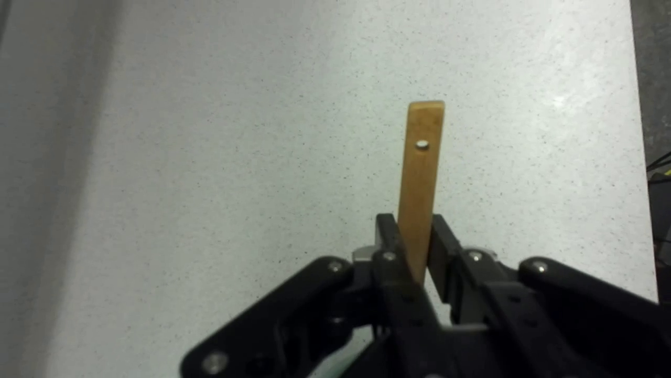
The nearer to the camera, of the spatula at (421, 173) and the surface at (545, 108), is the spatula at (421, 173).
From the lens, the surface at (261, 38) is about 45.0 cm away.
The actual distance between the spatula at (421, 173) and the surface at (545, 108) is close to 25.8 cm.
